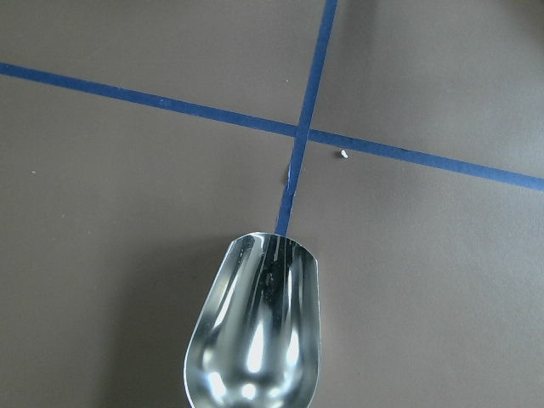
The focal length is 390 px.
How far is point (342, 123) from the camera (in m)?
0.337
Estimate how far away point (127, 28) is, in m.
0.341
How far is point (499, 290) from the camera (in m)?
0.329
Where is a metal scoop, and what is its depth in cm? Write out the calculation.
Location: (252, 356)
Endpoints: (198, 320), (319, 320)
Size in pixels = 319 − 198 = 121 px
Physical size ≈ 9.3 cm
Depth = focal length × physical size ÷ size in pixels = 390 × 9.3 ÷ 121 = 30.0 cm
